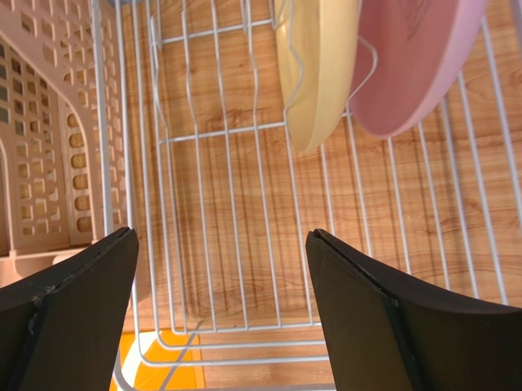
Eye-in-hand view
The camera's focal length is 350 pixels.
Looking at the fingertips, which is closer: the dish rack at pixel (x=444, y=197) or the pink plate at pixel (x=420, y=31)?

The pink plate.

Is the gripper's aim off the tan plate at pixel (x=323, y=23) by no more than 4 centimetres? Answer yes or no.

No.

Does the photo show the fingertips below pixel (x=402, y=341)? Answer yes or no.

No.

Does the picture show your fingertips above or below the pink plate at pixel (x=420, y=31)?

Below.

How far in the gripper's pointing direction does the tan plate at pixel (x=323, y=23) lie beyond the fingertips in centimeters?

~9.6 centimetres.

